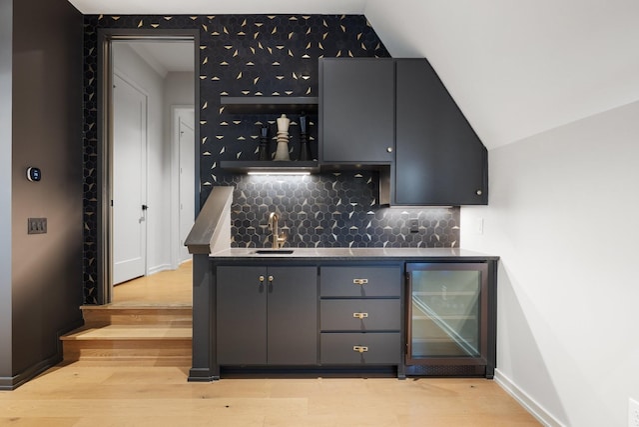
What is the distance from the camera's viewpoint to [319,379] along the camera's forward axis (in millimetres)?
2521

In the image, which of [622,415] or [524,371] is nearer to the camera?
[622,415]

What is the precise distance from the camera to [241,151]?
3092 mm

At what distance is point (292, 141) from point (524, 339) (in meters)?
2.23

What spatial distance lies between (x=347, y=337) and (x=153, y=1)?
3048 millimetres

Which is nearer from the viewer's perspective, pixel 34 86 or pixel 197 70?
pixel 34 86

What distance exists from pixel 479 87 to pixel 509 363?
182 cm

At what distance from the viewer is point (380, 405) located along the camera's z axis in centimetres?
219

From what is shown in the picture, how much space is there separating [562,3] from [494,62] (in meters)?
0.59

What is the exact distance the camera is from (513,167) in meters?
2.35

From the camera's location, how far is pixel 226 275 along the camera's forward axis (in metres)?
2.50

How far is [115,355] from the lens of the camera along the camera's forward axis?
281 cm

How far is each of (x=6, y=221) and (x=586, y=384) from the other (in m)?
3.48

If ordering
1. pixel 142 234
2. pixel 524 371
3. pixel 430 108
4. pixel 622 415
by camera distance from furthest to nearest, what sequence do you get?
pixel 142 234
pixel 430 108
pixel 524 371
pixel 622 415

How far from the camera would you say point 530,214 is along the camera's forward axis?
7.13ft

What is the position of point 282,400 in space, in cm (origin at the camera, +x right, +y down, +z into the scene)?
(-24, 117, 225)

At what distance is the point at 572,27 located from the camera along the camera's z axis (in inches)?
59.7

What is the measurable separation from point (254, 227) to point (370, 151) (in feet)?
3.86

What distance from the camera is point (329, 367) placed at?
101 inches

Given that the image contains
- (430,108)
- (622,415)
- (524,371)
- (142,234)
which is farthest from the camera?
(142,234)

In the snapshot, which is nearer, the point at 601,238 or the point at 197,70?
the point at 601,238

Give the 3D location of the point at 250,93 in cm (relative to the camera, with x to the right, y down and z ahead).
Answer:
(-60, -103, 309)

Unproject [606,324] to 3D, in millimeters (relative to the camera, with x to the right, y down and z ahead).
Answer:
(1295, 500, 1613)
